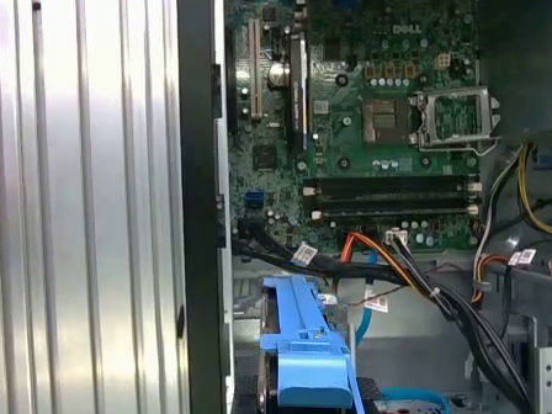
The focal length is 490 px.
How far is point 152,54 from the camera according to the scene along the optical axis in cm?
45.3

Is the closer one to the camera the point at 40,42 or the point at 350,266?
the point at 350,266

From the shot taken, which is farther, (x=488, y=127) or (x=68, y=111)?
(x=68, y=111)

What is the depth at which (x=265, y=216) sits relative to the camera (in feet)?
1.44

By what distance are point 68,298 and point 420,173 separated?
0.34 meters

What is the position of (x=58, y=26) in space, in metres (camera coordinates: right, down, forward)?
(-0.202, -0.167, 0.449)

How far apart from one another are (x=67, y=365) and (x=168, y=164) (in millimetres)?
209

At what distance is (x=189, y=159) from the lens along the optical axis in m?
0.28

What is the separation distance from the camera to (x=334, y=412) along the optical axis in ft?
0.39

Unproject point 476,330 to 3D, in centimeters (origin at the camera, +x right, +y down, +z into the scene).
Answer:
(15.1, 9.3, 36.6)

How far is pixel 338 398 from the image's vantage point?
0.11m

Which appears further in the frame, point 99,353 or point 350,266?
point 99,353

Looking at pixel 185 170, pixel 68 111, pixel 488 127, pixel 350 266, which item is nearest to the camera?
pixel 185 170

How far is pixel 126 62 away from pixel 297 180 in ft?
0.64

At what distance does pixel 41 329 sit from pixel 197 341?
0.24m

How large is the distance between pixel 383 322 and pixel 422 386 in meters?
0.07

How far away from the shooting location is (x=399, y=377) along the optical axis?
1.520 ft

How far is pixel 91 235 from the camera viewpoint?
0.45 m

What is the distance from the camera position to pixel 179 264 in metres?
0.46

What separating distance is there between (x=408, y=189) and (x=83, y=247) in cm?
30.2

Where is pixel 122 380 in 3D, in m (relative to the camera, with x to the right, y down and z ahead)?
(-0.143, 0.161, 0.449)

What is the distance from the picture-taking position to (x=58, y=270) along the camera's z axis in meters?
0.45

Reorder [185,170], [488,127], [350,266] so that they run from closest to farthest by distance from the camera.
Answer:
[185,170]
[350,266]
[488,127]
